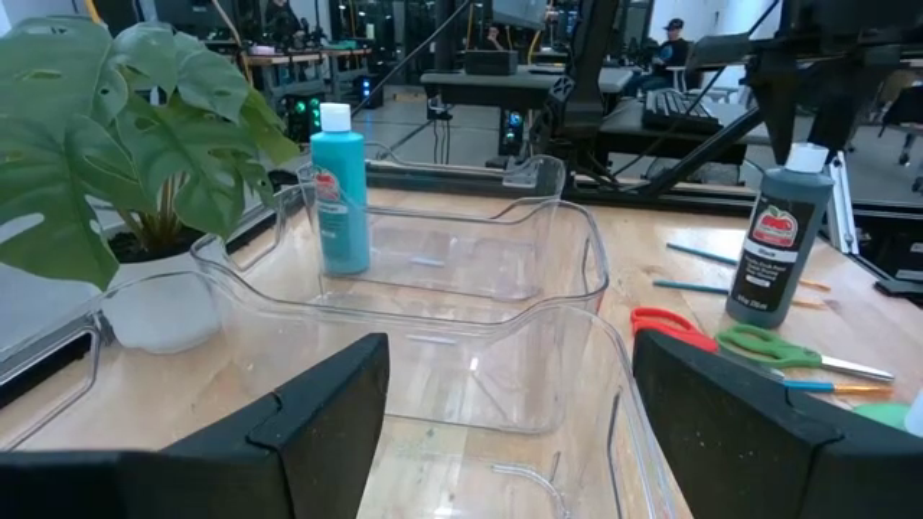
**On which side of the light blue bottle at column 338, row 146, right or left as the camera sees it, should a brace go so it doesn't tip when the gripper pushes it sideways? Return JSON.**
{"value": "left"}

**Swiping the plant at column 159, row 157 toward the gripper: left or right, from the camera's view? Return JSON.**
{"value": "right"}

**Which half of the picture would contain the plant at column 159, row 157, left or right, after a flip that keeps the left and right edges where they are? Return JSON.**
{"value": "left"}

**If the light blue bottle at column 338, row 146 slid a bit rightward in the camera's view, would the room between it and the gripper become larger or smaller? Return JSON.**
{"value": "smaller"}

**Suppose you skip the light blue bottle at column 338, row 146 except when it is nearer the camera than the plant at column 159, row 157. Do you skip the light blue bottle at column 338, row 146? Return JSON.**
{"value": "yes"}

